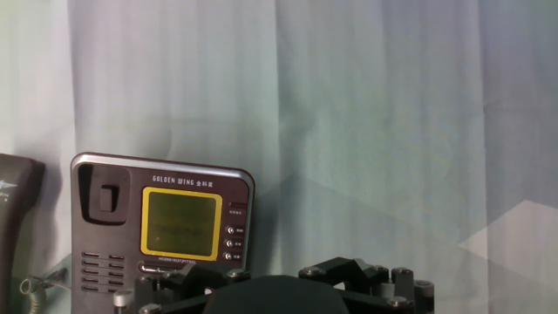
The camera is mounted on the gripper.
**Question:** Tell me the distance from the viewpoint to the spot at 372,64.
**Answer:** About 42.5 centimeters

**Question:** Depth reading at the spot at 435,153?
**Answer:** About 42.7 centimeters

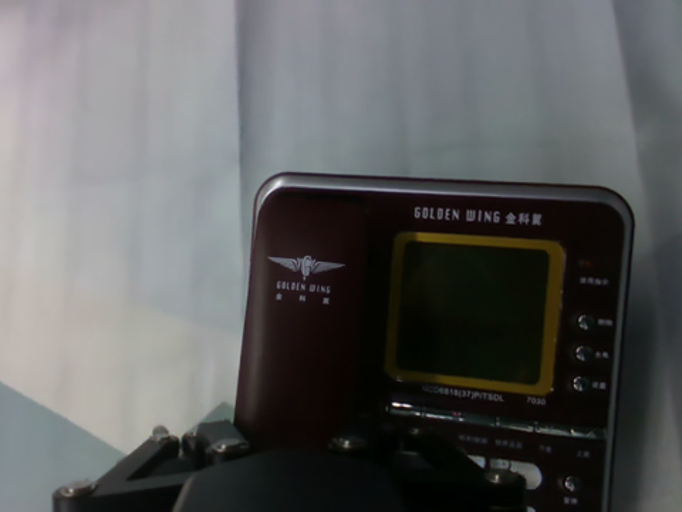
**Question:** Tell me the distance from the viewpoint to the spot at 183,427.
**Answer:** About 34.5 centimeters

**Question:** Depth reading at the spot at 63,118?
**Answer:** About 39.7 centimeters

